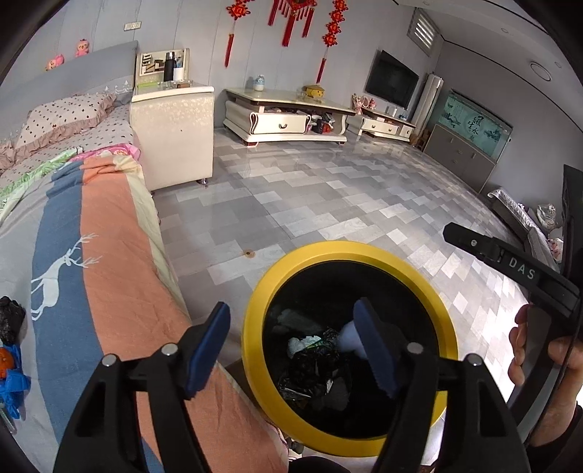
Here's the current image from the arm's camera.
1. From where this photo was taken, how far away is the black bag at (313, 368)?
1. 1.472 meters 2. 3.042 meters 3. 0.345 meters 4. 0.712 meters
3
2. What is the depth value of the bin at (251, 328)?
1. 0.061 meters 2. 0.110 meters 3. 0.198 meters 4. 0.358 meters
3
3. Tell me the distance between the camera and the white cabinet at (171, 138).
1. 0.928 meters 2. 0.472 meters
1
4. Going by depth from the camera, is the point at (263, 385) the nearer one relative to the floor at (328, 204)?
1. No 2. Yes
2
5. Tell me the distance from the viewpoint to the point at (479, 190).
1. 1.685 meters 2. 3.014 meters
2
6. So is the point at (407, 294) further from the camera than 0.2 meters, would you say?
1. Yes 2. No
1
